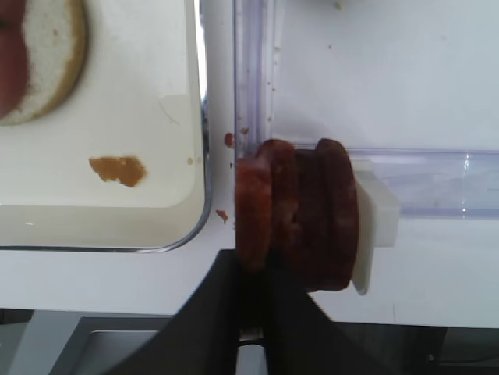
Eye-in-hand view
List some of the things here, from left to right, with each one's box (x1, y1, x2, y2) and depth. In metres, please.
bread slice with sausage: [0, 0, 87, 125], 0.149 m
brown food crumb: [89, 156, 147, 188], 0.184 m
brown food crumb: [224, 133, 234, 148], 0.179 m
white plastic block: [352, 164, 400, 295], 0.140 m

